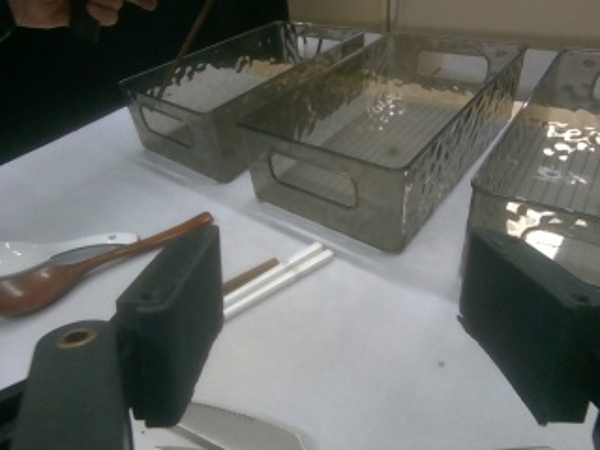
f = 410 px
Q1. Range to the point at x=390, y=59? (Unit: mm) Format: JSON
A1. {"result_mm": 477}

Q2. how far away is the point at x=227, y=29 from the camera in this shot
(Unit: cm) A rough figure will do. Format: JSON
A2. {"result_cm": 74}

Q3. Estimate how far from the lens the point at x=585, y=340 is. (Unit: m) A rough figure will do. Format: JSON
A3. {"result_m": 0.06}

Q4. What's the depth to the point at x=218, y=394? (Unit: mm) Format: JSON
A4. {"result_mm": 237}

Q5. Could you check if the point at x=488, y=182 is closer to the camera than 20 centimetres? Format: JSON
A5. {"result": false}

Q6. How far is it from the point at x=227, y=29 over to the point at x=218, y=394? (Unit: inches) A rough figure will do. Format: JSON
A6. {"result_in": 27}

